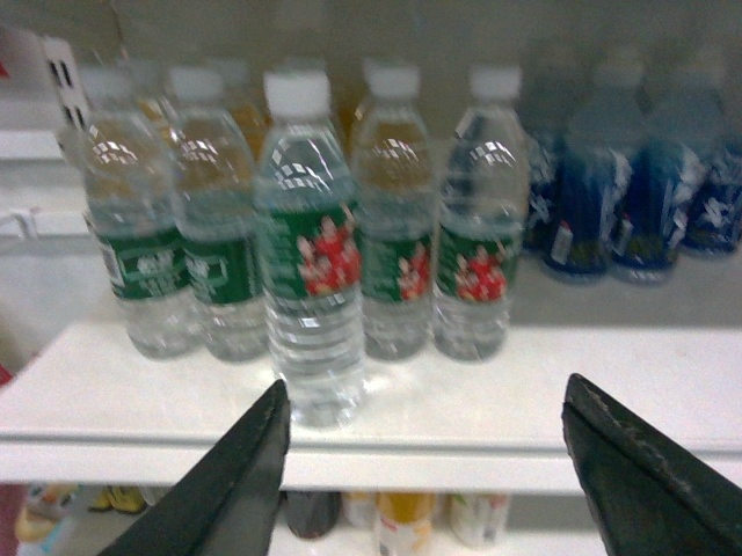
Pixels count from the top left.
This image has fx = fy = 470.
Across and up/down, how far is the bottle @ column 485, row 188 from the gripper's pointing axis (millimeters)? Right: 60 millimeters, down: 29 millimeters.
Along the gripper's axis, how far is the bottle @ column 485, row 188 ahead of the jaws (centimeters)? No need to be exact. About 23 centimeters.
